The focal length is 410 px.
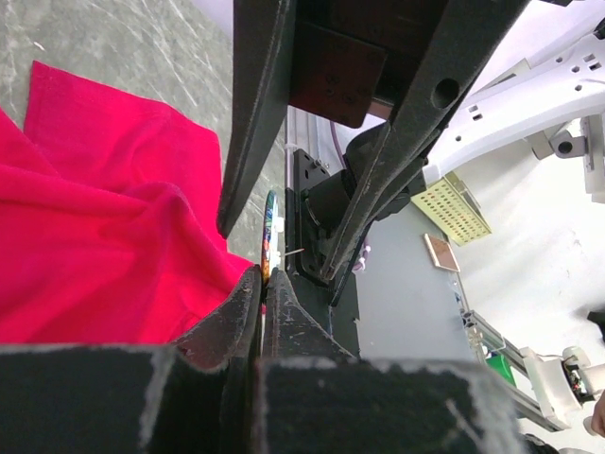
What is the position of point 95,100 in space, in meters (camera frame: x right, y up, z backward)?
(-0.168, 0.102, -0.322)

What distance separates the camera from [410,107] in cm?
13.9

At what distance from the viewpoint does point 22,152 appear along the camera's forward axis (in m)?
0.24

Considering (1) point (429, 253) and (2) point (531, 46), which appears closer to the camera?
(2) point (531, 46)

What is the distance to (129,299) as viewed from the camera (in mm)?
210

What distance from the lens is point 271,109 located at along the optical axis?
163mm

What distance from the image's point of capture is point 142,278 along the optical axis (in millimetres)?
213

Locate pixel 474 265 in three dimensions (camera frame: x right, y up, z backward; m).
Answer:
(0.645, -0.145, -1.560)

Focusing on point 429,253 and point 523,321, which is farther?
point 523,321

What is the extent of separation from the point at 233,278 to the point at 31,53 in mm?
232

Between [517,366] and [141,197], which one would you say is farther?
[517,366]

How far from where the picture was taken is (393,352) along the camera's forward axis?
0.53 meters

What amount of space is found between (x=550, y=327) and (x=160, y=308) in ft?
7.73

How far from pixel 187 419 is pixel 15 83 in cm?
32.4

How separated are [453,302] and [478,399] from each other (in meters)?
0.85

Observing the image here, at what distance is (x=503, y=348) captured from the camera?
893 millimetres

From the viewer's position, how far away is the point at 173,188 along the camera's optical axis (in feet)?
0.74

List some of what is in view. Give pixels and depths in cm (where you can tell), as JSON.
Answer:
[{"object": "shirt", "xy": [26, 236], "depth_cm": 21.6}, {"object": "brooch", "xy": [268, 227]}]
